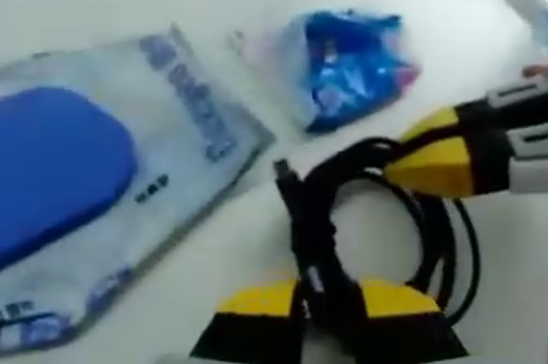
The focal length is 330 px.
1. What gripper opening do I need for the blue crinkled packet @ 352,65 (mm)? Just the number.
74
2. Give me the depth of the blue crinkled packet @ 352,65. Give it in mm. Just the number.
227
